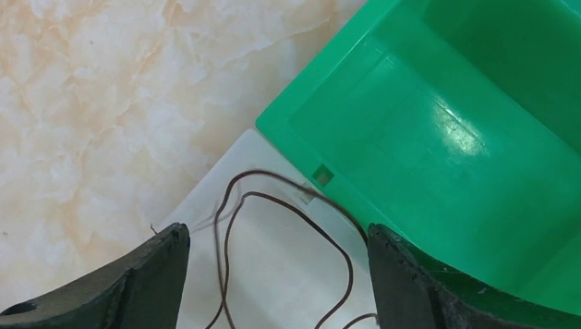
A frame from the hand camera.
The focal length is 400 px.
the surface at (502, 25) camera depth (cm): 18.4
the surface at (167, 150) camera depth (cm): 24.6
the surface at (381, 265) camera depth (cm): 12.6
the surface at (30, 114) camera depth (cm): 25.6
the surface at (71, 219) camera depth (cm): 24.9
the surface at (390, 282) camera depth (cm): 11.8
